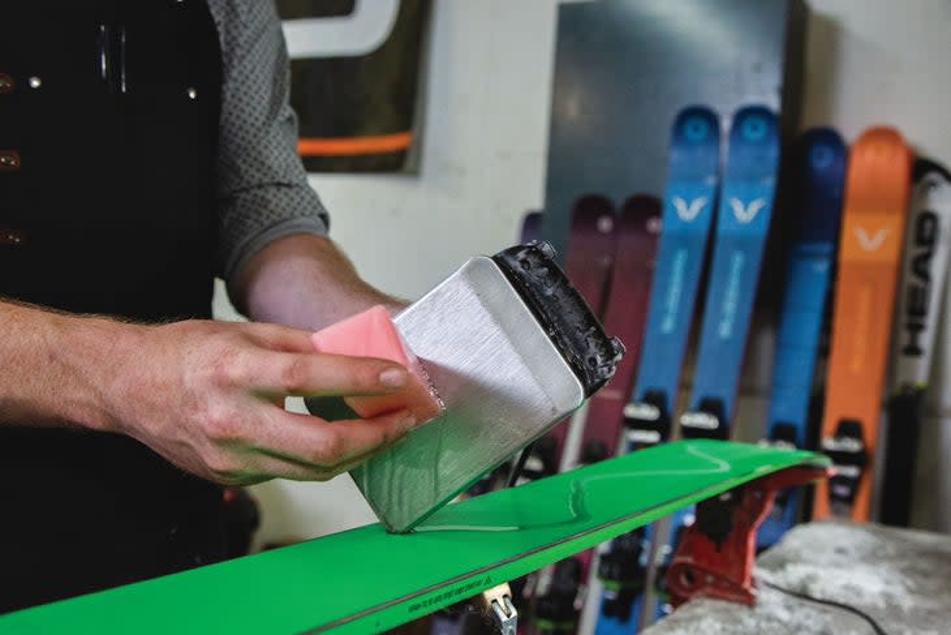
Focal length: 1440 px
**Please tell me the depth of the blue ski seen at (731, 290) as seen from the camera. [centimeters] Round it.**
Its depth is about 349cm.

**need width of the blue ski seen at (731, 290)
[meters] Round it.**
It measures about 0.11m.

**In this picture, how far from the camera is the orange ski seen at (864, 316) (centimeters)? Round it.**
It's about 341cm away.

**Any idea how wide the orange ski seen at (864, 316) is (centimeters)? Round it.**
Around 14cm across.

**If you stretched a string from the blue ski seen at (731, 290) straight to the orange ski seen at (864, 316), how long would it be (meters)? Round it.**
Looks like 0.32m.

